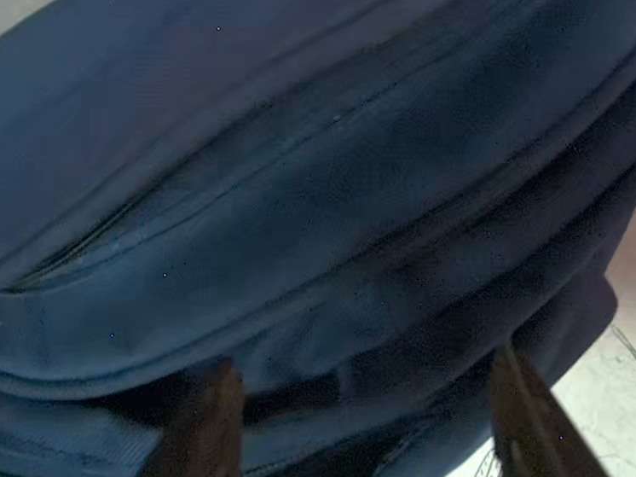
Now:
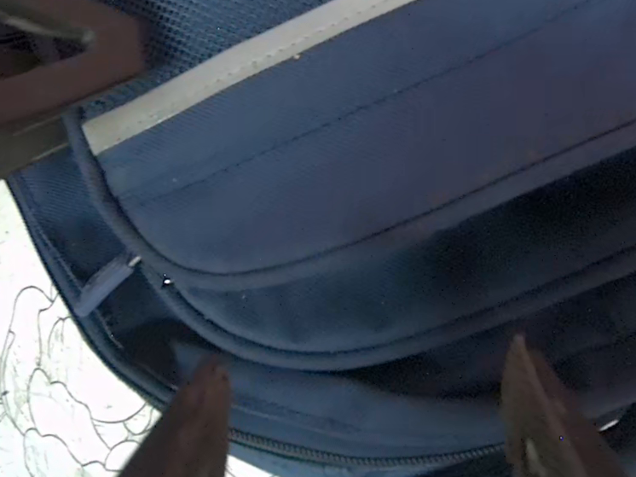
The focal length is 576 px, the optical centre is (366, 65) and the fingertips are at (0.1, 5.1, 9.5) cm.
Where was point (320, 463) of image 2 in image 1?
out of view
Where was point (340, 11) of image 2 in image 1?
out of view
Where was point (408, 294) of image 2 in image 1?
[155, 310]
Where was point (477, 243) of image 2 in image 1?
[220, 247]
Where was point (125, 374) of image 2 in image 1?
out of view
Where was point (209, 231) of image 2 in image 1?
out of view
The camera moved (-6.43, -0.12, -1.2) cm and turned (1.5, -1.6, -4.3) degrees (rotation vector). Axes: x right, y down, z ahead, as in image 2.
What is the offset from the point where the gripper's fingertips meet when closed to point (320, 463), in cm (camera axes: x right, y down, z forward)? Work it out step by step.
Same point in image 1: out of view, so can't triangulate
Depth ~ 16.9 cm
Right of the camera ~ -1.3 cm
Down from the camera ~ 10.9 cm
From the fingertips = (right, down, depth) - fingertips = (-1.3, 10.9, 16.9) - (0.1, 5.1, 9.5) = (-1.4, 5.8, 7.4) cm
Between the fingers? no
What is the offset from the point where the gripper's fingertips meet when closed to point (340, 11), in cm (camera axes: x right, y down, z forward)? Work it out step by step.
Same point in image 1: out of view, so can't triangulate
Depth ~ 15.9 cm
Right of the camera = (x - centre x) * depth / focal length = (340 - 366) * 15.9 / 576 = -0.7 cm
Down from the camera = (y - centre y) * depth / focal length = (11 - 65) * 15.9 / 576 = -1.5 cm
From the fingertips = (right, down, depth) - fingertips = (-0.7, -1.5, 15.9) - (0.1, 5.1, 9.5) = (-0.8, -6.6, 6.4) cm
Between the fingers? no
